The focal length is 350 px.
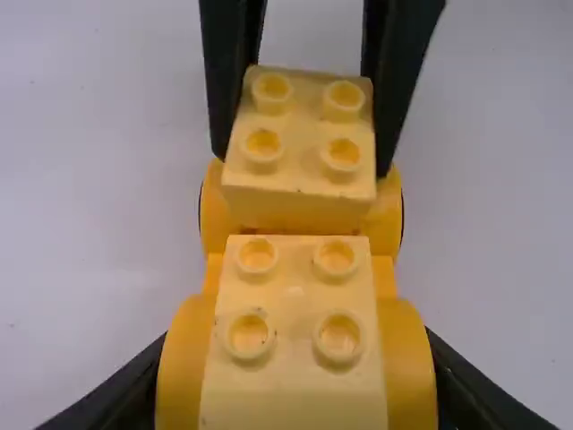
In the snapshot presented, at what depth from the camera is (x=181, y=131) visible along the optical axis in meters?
0.159

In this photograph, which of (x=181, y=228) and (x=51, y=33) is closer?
(x=181, y=228)

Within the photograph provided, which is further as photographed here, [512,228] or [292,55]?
[292,55]

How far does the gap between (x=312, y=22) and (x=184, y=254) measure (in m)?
0.172

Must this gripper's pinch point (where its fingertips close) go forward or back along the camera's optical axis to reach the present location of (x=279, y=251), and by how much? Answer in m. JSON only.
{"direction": "back", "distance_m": 0.023}

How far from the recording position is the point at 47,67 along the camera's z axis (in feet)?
0.629

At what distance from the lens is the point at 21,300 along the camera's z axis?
4.41 inches

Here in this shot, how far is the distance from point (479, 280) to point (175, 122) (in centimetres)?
14.2

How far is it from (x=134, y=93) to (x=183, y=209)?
0.084m

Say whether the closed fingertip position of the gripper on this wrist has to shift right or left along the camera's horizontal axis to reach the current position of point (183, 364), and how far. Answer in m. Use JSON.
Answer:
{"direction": "left", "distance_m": 0.021}

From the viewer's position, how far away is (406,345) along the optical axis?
0.066 meters

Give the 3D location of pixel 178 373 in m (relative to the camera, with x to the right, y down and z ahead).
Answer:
(-0.020, 0.027, 0.061)

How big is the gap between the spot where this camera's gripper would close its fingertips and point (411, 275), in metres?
0.046

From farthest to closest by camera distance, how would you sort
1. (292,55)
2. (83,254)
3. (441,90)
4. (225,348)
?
(292,55)
(441,90)
(83,254)
(225,348)

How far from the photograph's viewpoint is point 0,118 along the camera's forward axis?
0.166m

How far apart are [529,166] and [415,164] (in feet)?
0.155

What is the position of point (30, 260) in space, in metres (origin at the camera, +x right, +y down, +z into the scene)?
(-0.092, 0.015, 0.121)

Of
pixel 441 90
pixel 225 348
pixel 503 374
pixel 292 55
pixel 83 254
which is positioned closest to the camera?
pixel 225 348

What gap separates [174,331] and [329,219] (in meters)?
0.039

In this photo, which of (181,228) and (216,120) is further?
(181,228)

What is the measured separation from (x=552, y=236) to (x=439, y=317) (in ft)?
0.185

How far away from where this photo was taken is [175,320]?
0.070 metres

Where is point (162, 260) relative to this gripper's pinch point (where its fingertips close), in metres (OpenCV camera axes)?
(-0.046, -0.020, 0.025)

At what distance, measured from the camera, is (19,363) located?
10.1 centimetres

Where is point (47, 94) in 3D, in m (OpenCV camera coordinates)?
(-0.127, -0.064, 0.177)

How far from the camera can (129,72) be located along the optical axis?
18.8 cm

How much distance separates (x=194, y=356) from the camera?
2.45 inches
